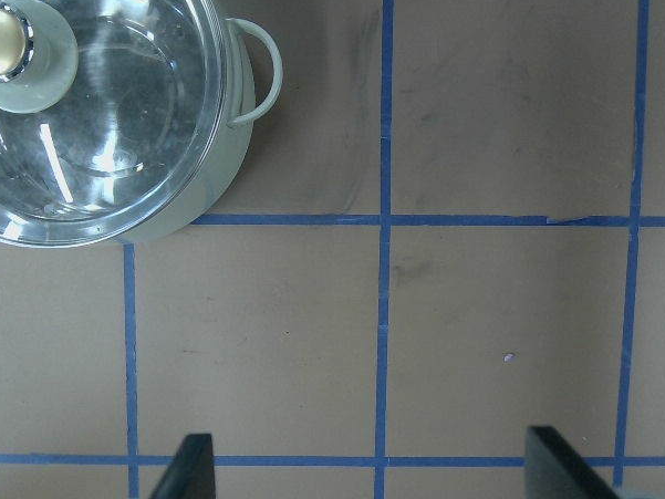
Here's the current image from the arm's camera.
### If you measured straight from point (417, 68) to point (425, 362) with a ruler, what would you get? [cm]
~27.9 centimeters

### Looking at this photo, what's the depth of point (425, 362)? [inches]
~19.6 inches

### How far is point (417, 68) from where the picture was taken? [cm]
~47.2 centimeters

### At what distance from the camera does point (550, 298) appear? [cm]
~49.2 centimeters

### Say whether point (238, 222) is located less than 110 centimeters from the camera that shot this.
yes

